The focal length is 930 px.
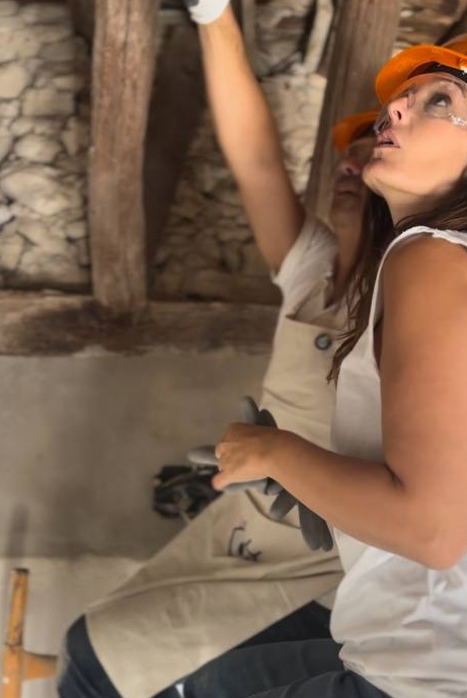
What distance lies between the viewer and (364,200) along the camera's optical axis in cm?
145

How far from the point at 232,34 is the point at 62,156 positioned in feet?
1.97

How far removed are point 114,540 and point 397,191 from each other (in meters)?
1.13

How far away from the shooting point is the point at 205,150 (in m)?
2.01

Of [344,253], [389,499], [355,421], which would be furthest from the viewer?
[344,253]

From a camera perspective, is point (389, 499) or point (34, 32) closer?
point (389, 499)

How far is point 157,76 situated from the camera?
187 cm

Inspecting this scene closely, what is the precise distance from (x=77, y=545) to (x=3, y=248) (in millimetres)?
642

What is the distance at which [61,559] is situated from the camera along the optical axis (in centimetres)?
192

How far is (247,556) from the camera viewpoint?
156 centimetres

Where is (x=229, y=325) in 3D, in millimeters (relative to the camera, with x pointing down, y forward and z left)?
(-51, 2027, 9)

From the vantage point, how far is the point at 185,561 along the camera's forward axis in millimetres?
1581

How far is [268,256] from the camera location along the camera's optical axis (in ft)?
5.29

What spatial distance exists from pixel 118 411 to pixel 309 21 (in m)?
0.91

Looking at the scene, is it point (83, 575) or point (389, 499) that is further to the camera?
point (83, 575)

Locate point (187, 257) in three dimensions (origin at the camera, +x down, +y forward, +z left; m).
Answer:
(-0.20, 2.04, 0.10)

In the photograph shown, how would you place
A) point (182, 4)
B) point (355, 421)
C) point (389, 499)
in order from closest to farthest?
point (389, 499) → point (355, 421) → point (182, 4)

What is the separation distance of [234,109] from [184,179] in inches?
20.1

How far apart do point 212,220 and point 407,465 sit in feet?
4.13

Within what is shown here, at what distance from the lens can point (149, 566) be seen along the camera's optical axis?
159cm

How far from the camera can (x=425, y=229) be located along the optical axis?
0.95 meters

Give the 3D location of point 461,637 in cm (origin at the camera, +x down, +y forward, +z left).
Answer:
(32, 103, -25)

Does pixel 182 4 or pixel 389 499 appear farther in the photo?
pixel 182 4
